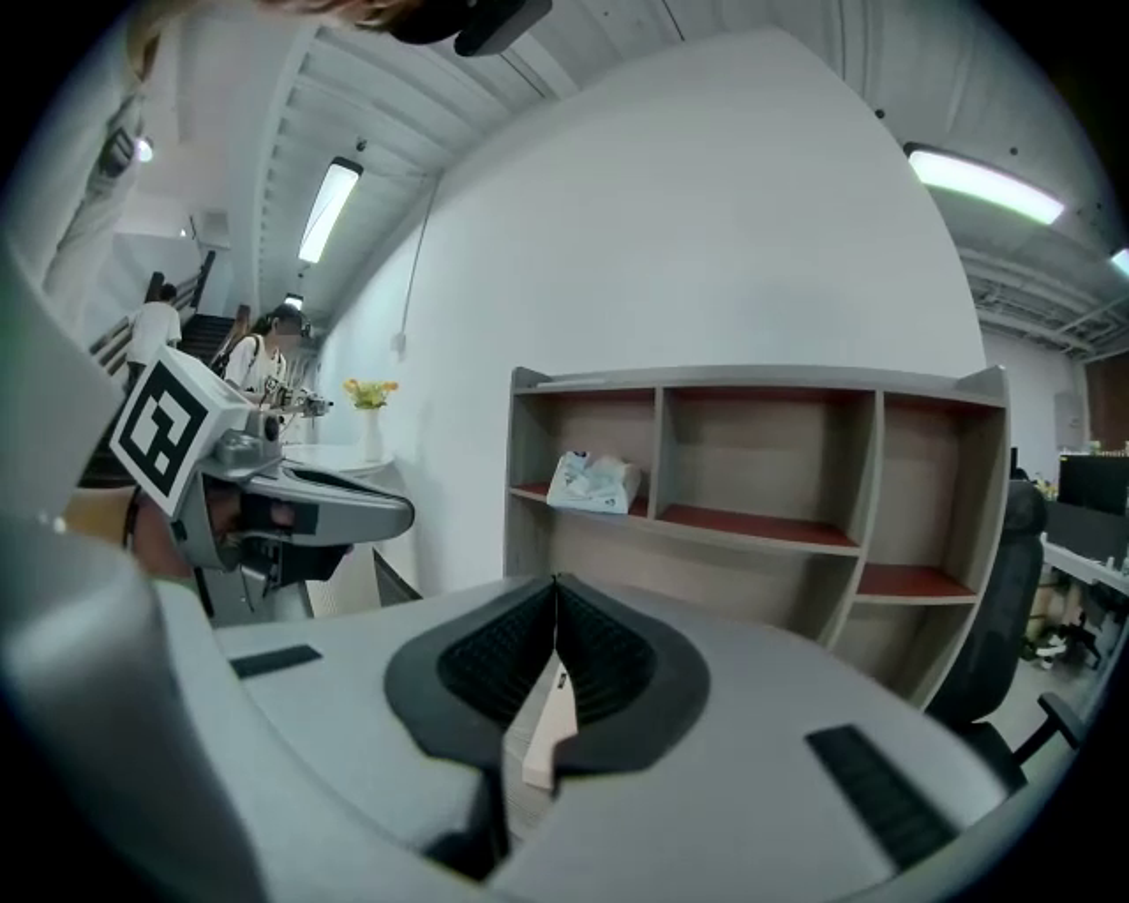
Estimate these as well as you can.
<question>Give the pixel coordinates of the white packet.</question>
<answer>(x=591, y=482)</answer>
